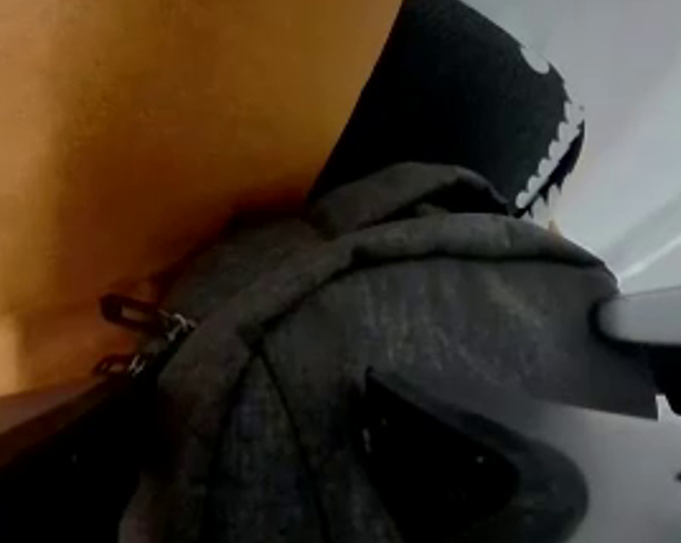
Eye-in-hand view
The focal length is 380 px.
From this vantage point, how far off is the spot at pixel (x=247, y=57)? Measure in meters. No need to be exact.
0.10 m, roughly.
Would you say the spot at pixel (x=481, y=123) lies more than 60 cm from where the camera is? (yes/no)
no
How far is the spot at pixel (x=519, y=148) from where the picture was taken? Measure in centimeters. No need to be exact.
It's about 31 cm away.
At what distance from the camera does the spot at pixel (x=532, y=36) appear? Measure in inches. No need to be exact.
About 11 in.
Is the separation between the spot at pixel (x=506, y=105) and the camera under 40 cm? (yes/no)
yes
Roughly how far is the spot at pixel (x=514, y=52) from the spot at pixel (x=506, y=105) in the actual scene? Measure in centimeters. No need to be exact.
Estimated: 4 cm.
